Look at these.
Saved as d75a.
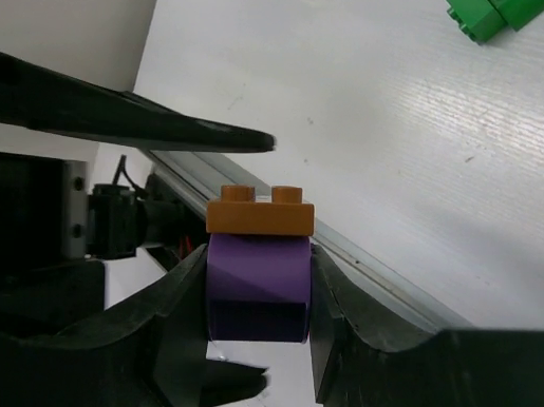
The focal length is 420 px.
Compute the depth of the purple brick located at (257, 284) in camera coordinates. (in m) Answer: about 0.123 m
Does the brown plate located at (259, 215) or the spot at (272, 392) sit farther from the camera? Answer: the spot at (272, 392)
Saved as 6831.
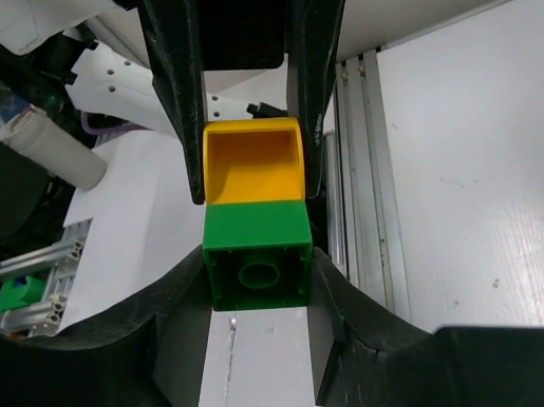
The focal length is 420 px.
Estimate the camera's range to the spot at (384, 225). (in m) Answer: about 0.482 m
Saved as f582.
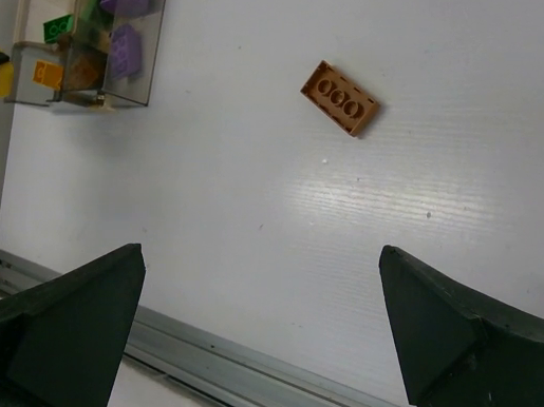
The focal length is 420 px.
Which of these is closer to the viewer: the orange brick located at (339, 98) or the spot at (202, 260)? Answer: the orange brick located at (339, 98)
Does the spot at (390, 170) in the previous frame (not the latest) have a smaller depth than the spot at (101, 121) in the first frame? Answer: no
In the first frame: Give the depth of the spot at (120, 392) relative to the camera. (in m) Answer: about 0.061 m
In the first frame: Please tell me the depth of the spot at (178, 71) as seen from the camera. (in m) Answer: about 0.601 m
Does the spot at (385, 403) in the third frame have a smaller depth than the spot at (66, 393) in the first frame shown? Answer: no
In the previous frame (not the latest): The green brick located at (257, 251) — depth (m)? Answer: about 0.128 m
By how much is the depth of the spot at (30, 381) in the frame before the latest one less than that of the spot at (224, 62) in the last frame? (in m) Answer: 0.372 m
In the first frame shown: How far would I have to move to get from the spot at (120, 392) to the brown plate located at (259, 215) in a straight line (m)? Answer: about 0.071 m
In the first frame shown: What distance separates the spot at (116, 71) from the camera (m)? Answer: about 0.709 m
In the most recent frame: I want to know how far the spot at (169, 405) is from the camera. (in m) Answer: about 0.411 m
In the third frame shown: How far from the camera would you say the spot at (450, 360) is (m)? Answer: about 0.088 m
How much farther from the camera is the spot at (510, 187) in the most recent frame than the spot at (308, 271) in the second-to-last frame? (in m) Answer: 0.127 m
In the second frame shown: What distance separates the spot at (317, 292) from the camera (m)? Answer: about 0.111 m
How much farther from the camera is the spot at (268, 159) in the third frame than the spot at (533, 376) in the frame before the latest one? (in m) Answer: 0.342 m
